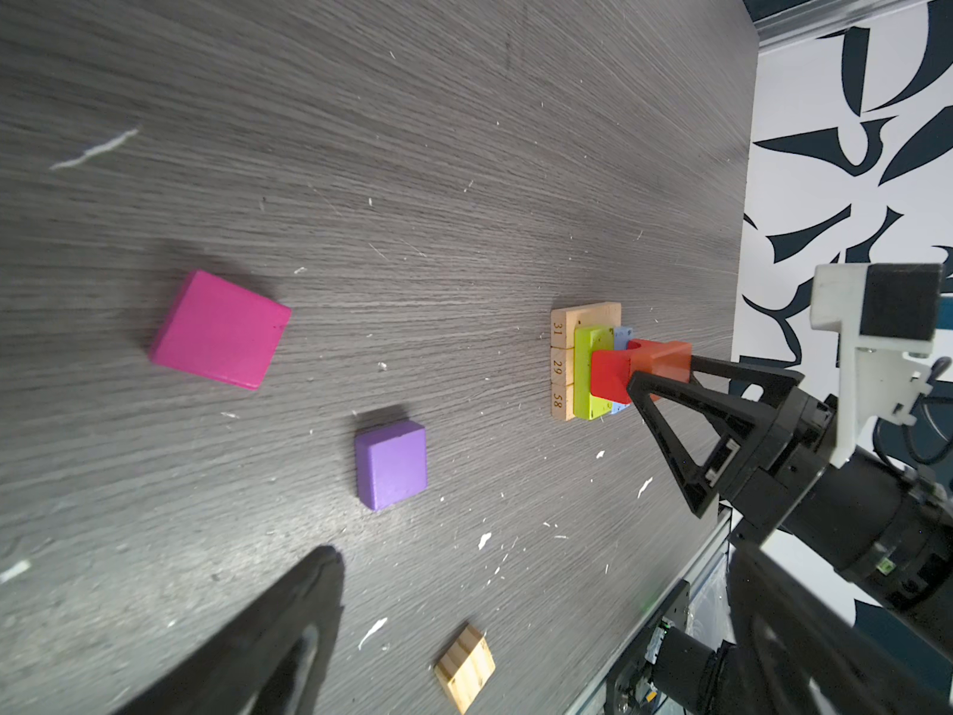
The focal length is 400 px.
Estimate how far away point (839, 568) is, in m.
0.20
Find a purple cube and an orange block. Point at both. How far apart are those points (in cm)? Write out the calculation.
Purple cube: at (391, 460), depth ≈ 18.2 cm
Orange block: at (661, 358), depth ≈ 25.2 cm
Difference across the image ≈ 15.1 cm
Depth difference = 25.2 − 18.2 = 7.0 cm
Total distance = √(difference across the image² + depth difference²) = √(15.1² + 7.0²) = 16.6 cm
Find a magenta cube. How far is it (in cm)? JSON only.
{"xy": [220, 333], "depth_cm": 13.1}
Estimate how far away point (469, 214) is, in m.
0.22
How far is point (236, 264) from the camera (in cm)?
14.5
